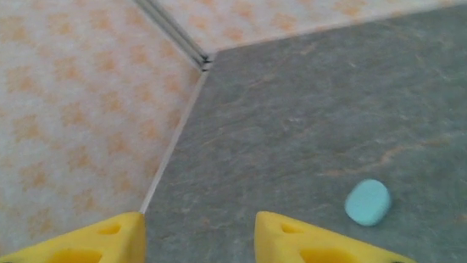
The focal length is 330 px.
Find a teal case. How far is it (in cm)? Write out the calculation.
Pixel: (369, 203)
Opposite edges: (353, 221), (383, 184)
Apparent span = sqrt((383 - 353)^2 + (221 - 184)^2) = 48 px
Real span ≈ 5.9 cm
Distance from the camera = focal length * real span / apparent span = 330 * 5.9 / 48 = 40.6 cm
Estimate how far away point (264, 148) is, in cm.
60.6
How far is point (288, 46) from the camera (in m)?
0.724
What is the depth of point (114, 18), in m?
0.782
